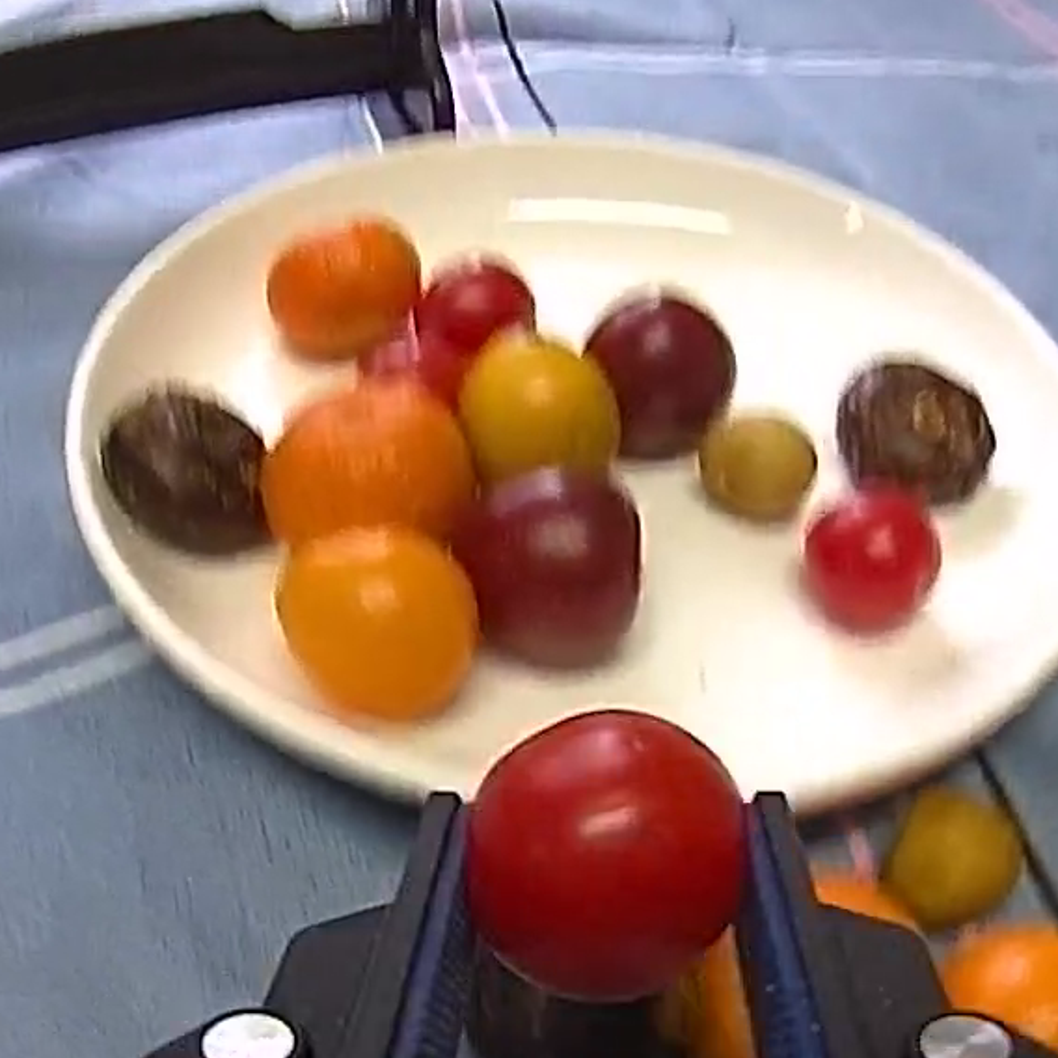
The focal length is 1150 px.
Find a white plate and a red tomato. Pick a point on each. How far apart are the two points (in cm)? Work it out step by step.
White plate: at (963, 302), depth ≈ 32.0 cm
Red tomato: at (604, 852), depth ≈ 10.1 cm
Difference across the image ≈ 14.6 cm
Depth difference = 32.0 - 10.1 = 21.9 cm
Straight-line distance = √(difference across the image² + depth difference²) = √(14.6² + 21.9²) = 26.3 cm
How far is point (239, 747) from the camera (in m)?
0.22
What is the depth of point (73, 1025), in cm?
17.7
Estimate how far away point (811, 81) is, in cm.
49.8
